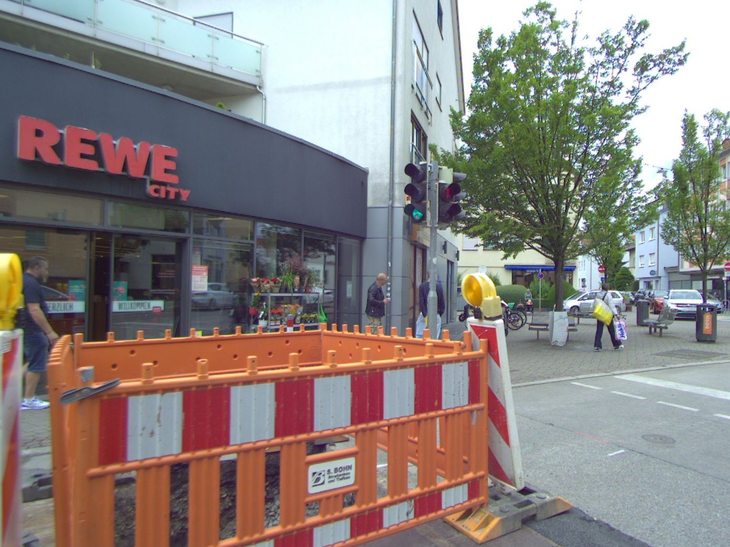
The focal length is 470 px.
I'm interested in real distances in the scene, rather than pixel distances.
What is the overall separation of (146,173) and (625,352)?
380 inches

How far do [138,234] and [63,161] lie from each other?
144 cm

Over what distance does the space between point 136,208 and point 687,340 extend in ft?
43.6

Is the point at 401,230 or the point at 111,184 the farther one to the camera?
the point at 401,230

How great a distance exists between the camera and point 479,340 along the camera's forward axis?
9.26 ft

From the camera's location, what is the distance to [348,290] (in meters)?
12.6

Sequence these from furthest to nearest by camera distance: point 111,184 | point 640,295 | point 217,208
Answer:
point 640,295 > point 217,208 > point 111,184

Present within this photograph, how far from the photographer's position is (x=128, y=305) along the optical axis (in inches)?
305

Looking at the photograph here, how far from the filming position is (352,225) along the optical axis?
11903mm

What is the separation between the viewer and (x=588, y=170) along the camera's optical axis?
9.62 meters

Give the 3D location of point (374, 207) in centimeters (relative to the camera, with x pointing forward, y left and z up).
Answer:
(1248, -27, 166)

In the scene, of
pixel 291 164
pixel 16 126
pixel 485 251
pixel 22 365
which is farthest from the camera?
pixel 485 251

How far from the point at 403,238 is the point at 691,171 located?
10346 millimetres

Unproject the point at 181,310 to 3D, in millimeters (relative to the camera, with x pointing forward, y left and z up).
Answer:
(8166, 3079, -607)

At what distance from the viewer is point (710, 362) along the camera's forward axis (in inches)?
338

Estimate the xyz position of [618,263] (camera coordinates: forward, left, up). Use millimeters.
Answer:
(74294, -41323, 1578)

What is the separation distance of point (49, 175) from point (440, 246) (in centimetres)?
1440

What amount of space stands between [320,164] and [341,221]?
1452 mm

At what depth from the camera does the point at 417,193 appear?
7.16m

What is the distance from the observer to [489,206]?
1169 cm

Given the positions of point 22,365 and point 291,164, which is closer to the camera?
point 22,365

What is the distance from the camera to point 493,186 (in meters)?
11.5

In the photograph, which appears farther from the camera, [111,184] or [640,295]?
[640,295]
